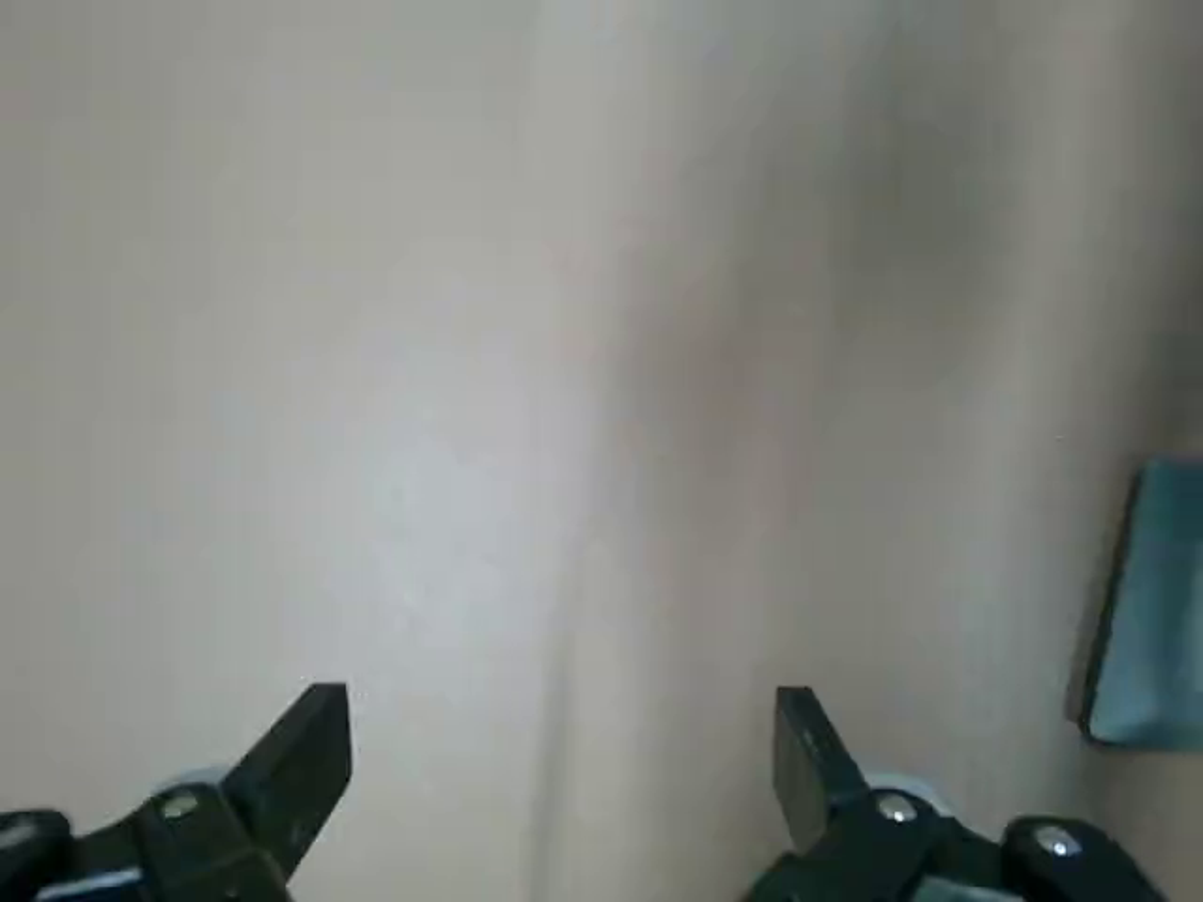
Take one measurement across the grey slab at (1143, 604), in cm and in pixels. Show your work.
Real size ≈ 21.1 cm
Opposite edges: (1143, 468), (1143, 746)
Apparent size = 746 - 468 = 278 px
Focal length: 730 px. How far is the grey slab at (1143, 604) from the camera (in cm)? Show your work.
Depth = focal length * real size / apparent size = 730 * 21.1 / 278 = 55.4 cm
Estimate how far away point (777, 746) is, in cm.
13.8
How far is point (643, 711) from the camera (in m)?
0.530
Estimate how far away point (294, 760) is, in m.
0.117
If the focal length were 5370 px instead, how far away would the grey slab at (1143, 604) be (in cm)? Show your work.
Depth = focal length * real size / apparent size = 5370 * 21.1 / 278 = 407.6 cm
